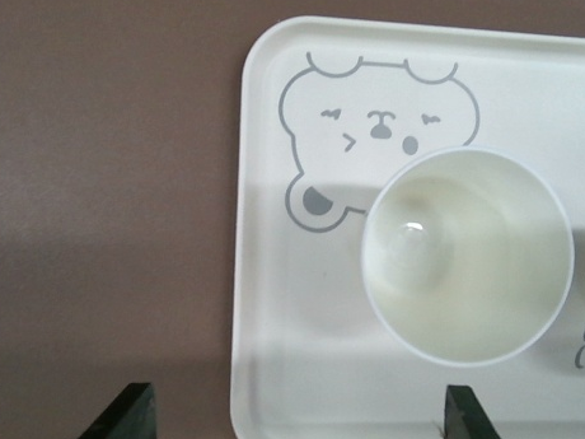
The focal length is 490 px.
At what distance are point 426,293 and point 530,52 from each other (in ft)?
0.449

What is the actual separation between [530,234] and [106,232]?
19.8 centimetres

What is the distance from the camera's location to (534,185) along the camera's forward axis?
0.181 meters

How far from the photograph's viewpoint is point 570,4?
25.4 centimetres

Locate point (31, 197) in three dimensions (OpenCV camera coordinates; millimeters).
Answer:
(-126, -10, 249)

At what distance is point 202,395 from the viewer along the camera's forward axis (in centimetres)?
24.7

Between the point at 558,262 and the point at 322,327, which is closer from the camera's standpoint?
the point at 558,262

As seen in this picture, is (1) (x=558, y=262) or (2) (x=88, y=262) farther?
(2) (x=88, y=262)

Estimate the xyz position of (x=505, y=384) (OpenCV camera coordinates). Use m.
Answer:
(0.111, 0.086, 0.248)

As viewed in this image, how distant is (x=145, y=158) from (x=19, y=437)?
0.485ft

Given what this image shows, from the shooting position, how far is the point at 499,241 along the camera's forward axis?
0.754ft

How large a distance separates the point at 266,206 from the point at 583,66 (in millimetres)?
183

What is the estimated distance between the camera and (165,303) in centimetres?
24.8

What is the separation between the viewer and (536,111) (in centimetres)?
25.0

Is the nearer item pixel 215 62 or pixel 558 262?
pixel 558 262

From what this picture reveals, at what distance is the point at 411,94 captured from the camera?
0.249 m

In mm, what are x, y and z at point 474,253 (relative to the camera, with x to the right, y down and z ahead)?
(94, 18, 247)

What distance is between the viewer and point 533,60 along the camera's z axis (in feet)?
0.819

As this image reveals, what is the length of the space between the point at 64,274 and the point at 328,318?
0.430ft

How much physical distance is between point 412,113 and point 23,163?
0.635 ft

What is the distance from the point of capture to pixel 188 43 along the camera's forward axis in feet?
0.824
